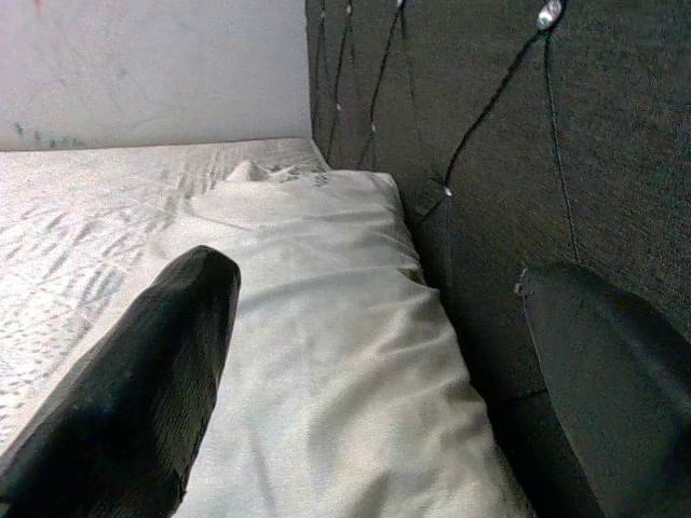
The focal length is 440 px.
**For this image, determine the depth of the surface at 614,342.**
70 millimetres.

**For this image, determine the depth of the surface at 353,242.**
376 millimetres.

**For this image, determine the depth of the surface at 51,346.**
521 millimetres.

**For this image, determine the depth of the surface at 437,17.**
432 millimetres.

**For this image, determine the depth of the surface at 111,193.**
971 millimetres.

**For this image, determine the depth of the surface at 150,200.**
932 millimetres.

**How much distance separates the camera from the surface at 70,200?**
938 millimetres.

